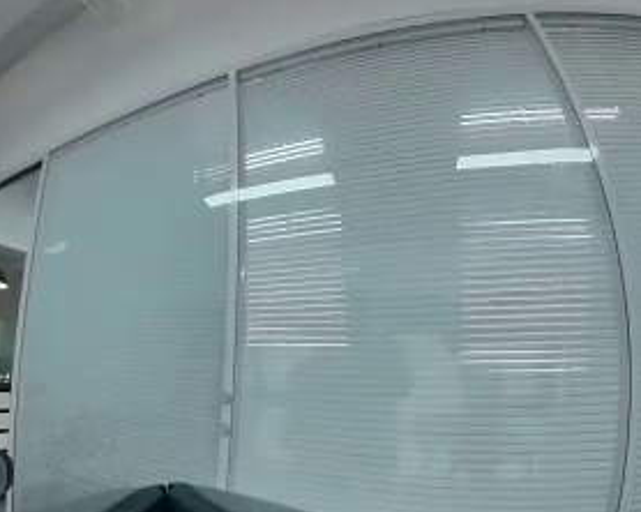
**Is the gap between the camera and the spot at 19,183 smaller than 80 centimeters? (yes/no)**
No

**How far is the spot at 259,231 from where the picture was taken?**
122 centimeters

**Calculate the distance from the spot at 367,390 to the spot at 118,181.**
137 centimeters

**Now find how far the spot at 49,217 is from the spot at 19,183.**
72 centimeters

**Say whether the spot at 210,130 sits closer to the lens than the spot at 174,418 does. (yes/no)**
No

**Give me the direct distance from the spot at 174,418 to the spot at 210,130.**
115 centimeters

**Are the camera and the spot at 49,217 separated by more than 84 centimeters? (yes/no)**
Yes

